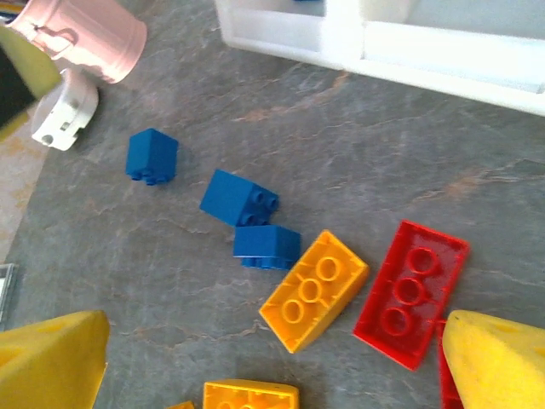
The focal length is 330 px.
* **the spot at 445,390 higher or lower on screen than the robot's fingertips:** lower
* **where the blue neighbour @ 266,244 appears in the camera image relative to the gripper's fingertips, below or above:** above
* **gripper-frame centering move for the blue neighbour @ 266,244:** left 0.6 centimeters, then down 3.7 centimeters
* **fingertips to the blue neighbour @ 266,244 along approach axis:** 9.9 centimeters
